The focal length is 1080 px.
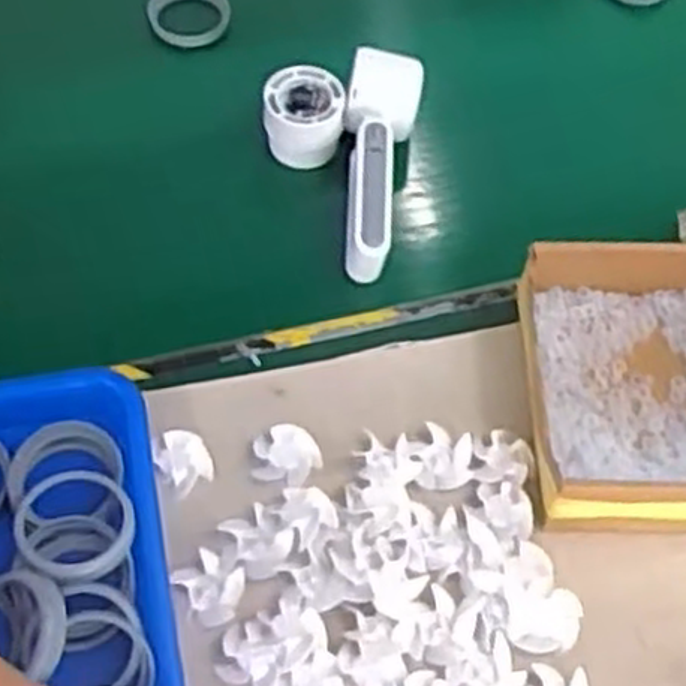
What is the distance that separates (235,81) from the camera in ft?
2.63

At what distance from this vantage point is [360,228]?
69.4 centimetres

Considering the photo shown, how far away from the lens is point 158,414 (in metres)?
0.64

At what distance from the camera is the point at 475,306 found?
0.69 m

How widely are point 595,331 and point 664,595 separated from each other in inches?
6.61

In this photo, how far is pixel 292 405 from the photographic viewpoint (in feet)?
2.15

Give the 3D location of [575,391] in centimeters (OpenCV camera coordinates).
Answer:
(14.2, 3.0, 65.5)

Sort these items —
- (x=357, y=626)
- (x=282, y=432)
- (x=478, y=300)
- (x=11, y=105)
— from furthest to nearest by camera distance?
(x=11, y=105) > (x=478, y=300) > (x=282, y=432) > (x=357, y=626)

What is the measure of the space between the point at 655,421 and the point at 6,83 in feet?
1.72

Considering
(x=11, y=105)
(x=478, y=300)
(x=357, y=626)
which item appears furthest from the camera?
(x=11, y=105)

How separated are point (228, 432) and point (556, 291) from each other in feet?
0.74

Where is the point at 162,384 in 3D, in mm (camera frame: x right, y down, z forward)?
(-109, 25, 659)

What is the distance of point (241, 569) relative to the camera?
1.943 feet

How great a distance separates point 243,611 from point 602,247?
301 millimetres

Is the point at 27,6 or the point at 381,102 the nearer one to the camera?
the point at 381,102

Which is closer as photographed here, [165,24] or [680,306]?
[680,306]

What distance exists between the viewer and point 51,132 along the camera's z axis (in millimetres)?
782

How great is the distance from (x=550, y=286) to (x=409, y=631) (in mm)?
237

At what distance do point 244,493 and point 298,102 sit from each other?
282 millimetres

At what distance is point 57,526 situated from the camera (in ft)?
1.92

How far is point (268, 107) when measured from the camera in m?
0.75

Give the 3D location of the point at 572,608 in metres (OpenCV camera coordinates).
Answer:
(0.123, 0.142, 0.578)

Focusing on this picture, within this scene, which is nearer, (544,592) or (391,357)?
(544,592)
